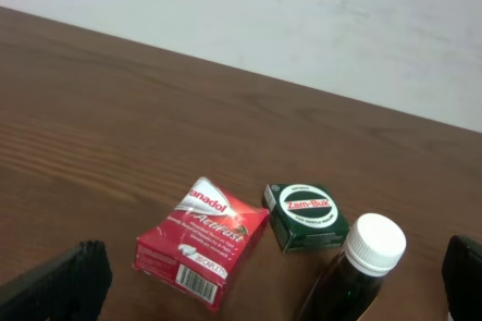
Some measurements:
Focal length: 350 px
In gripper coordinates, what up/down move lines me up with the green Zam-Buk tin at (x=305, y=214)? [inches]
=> 5.5 in down
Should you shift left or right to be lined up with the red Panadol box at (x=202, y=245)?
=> Left
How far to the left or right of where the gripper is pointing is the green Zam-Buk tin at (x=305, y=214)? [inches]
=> 1.4 in to the right
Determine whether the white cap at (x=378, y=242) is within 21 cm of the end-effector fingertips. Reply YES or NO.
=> YES
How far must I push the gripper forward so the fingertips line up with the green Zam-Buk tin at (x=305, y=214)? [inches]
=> About 7.4 in
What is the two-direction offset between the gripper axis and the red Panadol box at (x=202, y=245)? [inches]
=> 1.8 in to the left and 4.5 in down
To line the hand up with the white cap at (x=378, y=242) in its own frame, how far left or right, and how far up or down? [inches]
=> 2.4 in to the right and 2.6 in down
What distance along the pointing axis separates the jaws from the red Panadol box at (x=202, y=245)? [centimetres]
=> About 12.3 cm
